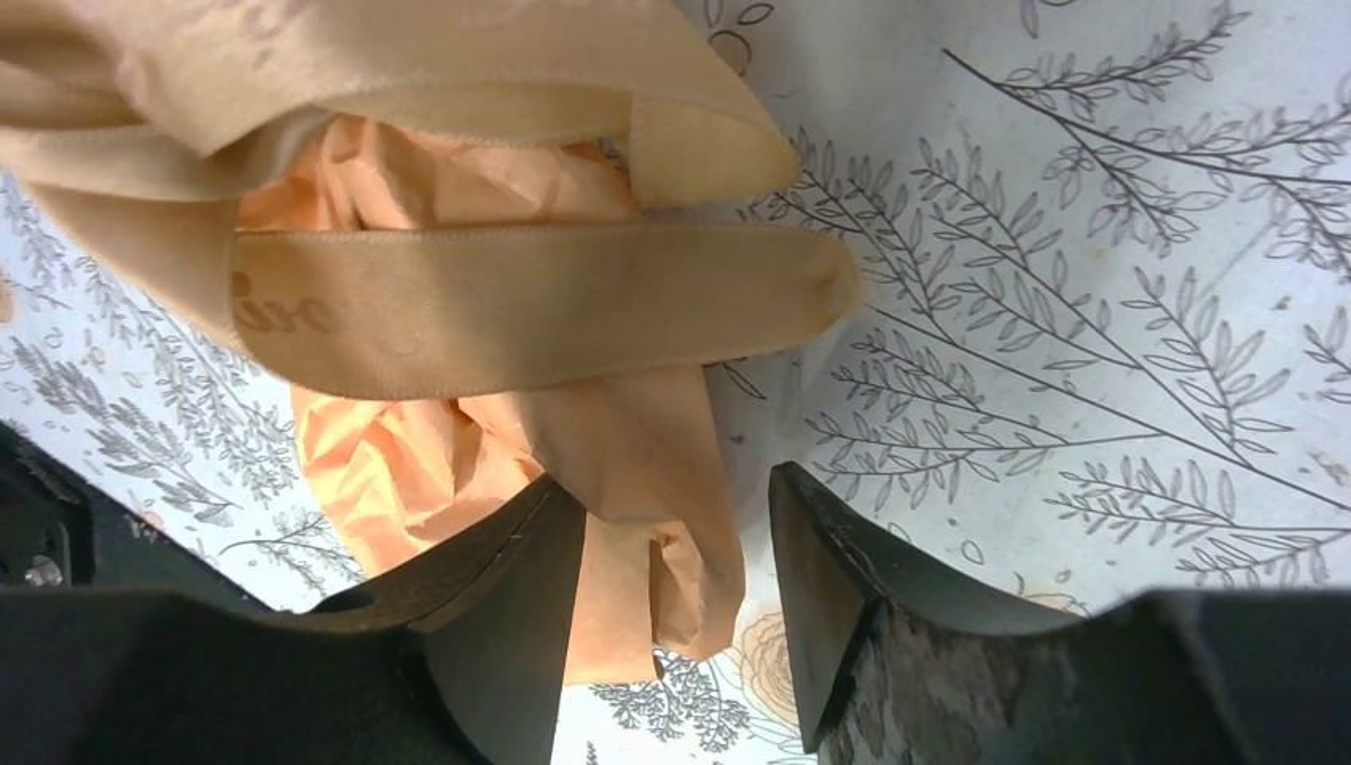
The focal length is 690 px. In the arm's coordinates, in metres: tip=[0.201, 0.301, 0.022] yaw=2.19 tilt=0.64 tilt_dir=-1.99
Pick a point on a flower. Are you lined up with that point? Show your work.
Flower: at (767, 676)
Spot straight below the gripper: (678, 475)
Error right in the image ≈ 0.017 m
Error up in the image ≈ -0.065 m
Image right, in the arm's axes = (cos(yaw), sin(yaw)) = (cos(2.19), sin(2.19)) = (-0.580, 0.814)
Image up, in the arm's axes = (-sin(yaw), cos(yaw)) = (-0.814, -0.580)
Move = error right × image right + error up × image up = 0.017 × (-0.580, 0.814) + (-0.065) × (-0.814, -0.580) = (0.043, 0.052) m
Target = tip + move = (0.201, 0.301) + (0.043, 0.052) = (0.244, 0.353) m
Distance to move = √(0.043² + 0.052²) = 0.067 m
Lined up (within 0.02 m)? 0.067 ≥ 0.02, so no
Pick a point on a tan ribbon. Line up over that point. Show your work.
Tan ribbon: at (171, 96)
Spot straight below the gripper: (678, 475)
Error right in the image ≈ -0.047 m
Error up in the image ≈ 0.074 m
Image right, in the arm's axes = (cos(yaw), sin(yaw)) = (cos(2.19), sin(2.19)) = (-0.580, 0.814)
Image up, in the arm's axes = (-sin(yaw), cos(yaw)) = (-0.814, -0.580)
Move = error right × image right + error up × image up = -0.047 × (-0.580, 0.814) + 0.074 × (-0.814, -0.580) = (-0.033, -0.081) m
Target = tip + move = (0.201, 0.301) + (-0.033, -0.081) = (0.168, 0.220) m
Distance to move = √((-0.033)² + (-0.081)²) = 0.087 m
Lined up before the move (within 0.02 m)? 0.087 ≥ 0.02, so no
